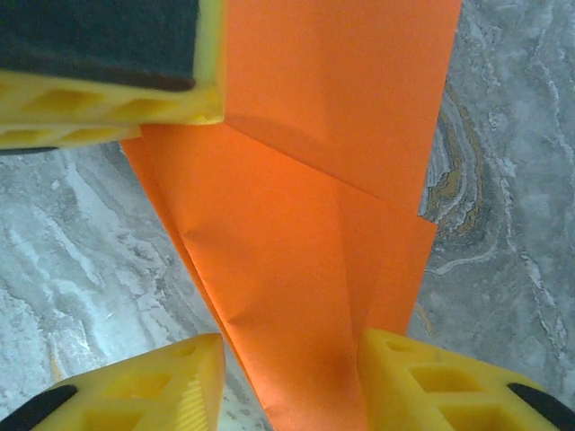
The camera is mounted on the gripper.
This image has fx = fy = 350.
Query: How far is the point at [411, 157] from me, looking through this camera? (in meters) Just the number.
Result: 0.110
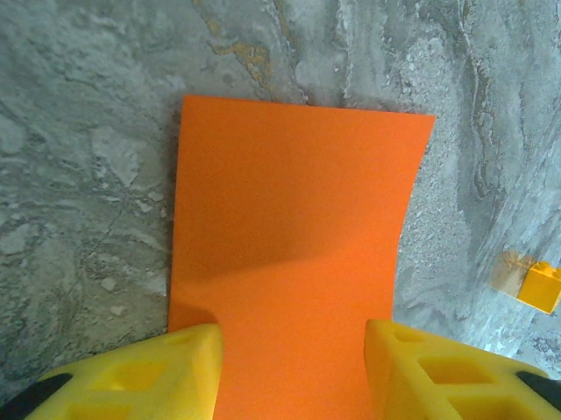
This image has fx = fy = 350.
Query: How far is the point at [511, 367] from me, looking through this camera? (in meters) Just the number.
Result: 0.064
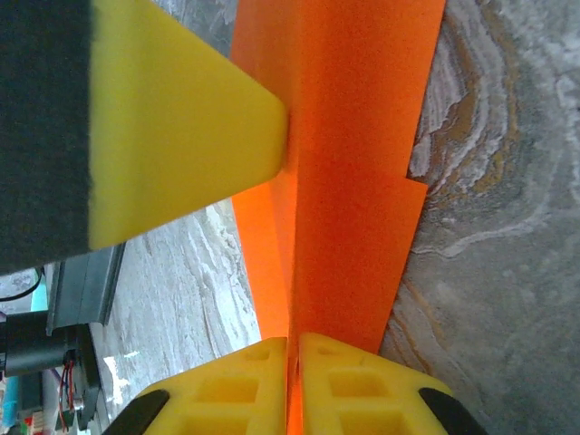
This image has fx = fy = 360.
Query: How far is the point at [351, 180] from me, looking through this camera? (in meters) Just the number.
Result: 0.084
